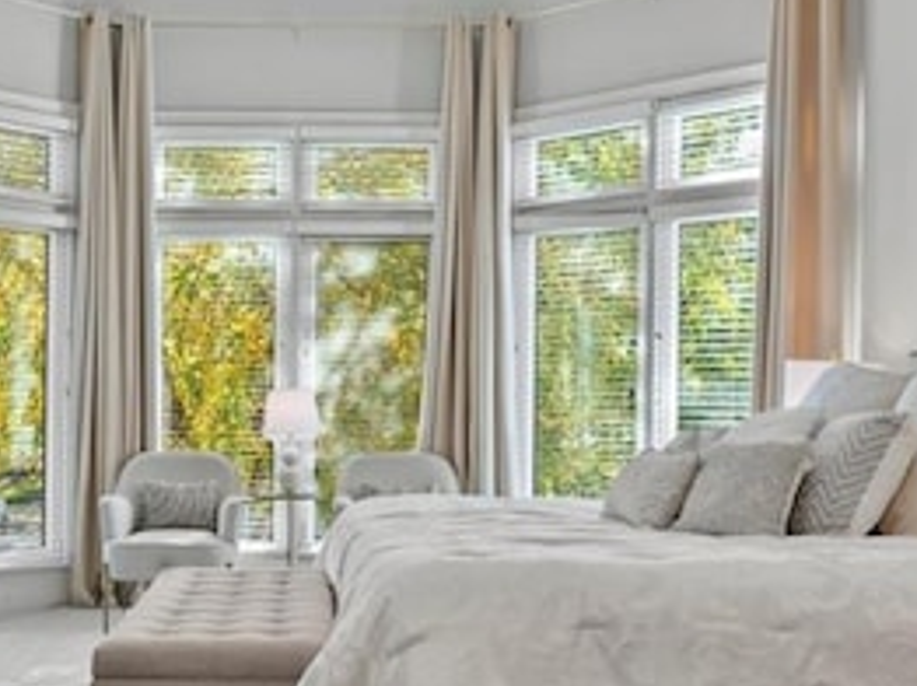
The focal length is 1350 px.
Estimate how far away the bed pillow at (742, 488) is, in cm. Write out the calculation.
Opposite edges: (673, 527), (809, 446)
Physical size ≈ 40.4 cm
Apparent size = sqrt((809 - 673)^2 + (527 - 446)^2) = 158 px
Distance = focal length * physical size / apparent size = 1350 * 40.4 / 158 = 345.2 cm
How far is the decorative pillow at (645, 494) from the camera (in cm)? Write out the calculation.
Opposite edges: (604, 515), (697, 452)
Physical size ≈ 30.9 cm
Apparent size = sqrt((697 - 604)^2 + (515 - 452)^2) = 112 px
Distance = focal length * physical size / apparent size = 1350 * 30.9 / 112 = 372.5 cm
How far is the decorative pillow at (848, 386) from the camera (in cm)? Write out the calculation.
Opposite edges: (807, 390), (906, 390)
Physical size ≈ 30.7 cm
Apparent size = 906 - 807 = 99 px
Distance = focal length * physical size / apparent size = 1350 * 30.7 / 99 = 418.6 cm
